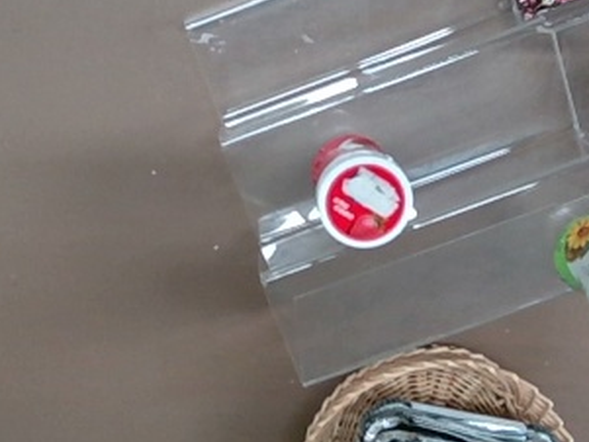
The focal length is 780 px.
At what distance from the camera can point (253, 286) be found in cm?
61.9

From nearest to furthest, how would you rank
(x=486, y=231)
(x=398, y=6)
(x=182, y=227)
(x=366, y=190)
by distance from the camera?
(x=366, y=190) < (x=486, y=231) < (x=398, y=6) < (x=182, y=227)

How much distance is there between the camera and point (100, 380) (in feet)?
2.090

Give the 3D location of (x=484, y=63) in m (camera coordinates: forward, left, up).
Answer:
(0.569, -0.141, 0.117)

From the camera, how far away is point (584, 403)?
25.56 inches

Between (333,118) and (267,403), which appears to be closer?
(333,118)

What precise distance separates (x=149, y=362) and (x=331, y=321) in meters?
0.197

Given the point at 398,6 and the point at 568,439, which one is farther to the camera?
the point at 568,439

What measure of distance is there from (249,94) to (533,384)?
33.0 cm

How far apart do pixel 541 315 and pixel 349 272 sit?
187 millimetres

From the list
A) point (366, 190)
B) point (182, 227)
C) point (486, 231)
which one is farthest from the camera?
point (182, 227)

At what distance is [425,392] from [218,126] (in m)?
0.268

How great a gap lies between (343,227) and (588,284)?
0.132m

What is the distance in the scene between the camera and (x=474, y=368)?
61.2 centimetres

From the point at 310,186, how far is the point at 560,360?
0.253 meters

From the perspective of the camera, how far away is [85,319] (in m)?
0.624

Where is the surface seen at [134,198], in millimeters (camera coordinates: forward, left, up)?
(596, 123, 17)

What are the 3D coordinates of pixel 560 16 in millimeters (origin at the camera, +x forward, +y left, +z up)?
(541, -188, 145)

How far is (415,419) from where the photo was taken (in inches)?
22.87

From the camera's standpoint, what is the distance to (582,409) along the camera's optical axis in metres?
0.650

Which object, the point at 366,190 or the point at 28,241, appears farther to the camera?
the point at 28,241

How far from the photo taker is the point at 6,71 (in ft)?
1.868

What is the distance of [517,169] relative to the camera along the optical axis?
1.918ft
